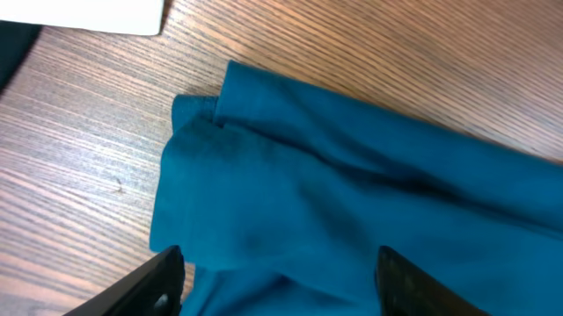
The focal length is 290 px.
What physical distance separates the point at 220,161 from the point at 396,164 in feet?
0.33

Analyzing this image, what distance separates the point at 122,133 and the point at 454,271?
22.2cm

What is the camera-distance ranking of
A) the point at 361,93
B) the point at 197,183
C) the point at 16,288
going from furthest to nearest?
the point at 16,288
the point at 361,93
the point at 197,183

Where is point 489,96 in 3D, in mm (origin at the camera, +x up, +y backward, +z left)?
(37, -165, -121)

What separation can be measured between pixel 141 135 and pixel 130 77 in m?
0.03

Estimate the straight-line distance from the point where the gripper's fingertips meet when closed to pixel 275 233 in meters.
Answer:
0.06

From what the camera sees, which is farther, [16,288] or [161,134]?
[16,288]

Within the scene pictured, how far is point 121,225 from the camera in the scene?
0.634 ft

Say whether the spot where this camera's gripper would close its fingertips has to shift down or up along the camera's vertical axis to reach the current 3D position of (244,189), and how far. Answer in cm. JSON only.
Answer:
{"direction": "up", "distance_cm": 1.8}

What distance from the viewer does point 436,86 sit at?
0.16m

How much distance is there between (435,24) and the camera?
0.493 feet

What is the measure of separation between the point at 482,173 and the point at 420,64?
7.5 cm

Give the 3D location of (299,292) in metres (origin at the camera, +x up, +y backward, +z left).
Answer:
(-0.089, -0.188, -0.012)

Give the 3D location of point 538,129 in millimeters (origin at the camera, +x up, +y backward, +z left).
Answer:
(18, -173, -158)

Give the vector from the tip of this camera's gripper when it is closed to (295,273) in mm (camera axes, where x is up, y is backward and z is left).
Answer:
(-36, -77, -9)

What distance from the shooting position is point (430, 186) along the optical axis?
0.17 m

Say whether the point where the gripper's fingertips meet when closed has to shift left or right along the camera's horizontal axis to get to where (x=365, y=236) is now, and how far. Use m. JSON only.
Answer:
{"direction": "right", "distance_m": 0.050}

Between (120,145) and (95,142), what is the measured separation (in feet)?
0.05

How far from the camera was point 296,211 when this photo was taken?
0.15 metres

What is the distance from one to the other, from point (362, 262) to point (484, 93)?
0.12 meters

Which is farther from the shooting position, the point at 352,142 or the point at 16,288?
the point at 16,288

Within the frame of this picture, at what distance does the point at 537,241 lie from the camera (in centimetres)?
17.7

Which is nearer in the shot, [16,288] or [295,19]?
[295,19]

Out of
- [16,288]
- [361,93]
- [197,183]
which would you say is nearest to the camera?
[197,183]

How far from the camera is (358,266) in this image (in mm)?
169

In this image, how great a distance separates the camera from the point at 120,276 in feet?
0.69

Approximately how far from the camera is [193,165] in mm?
140
